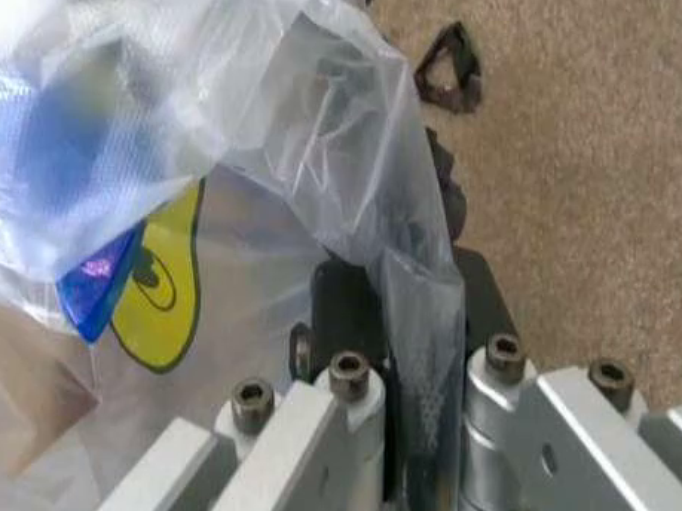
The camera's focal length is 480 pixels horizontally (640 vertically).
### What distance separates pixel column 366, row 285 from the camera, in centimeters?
11.1

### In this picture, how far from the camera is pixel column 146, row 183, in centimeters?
9.4

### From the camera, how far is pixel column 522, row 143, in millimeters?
389

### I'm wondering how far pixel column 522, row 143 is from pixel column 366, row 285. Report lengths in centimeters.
32.1

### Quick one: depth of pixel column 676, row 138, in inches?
13.4

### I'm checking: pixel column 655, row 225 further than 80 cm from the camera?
no

